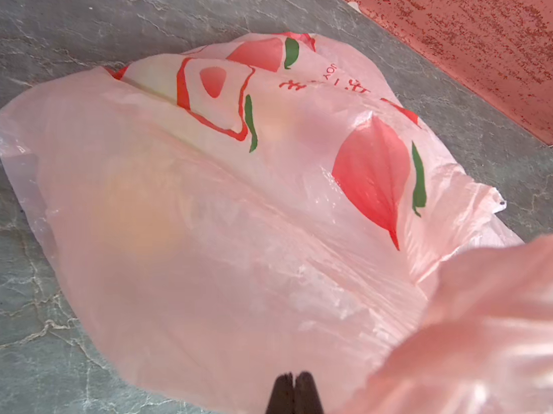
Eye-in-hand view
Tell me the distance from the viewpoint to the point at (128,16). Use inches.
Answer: 12.5 inches
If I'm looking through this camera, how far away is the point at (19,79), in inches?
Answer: 10.3 inches
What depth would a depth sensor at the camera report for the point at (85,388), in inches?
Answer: 9.1 inches
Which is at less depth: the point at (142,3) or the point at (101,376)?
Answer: the point at (101,376)
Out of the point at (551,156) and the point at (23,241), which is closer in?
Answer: the point at (23,241)
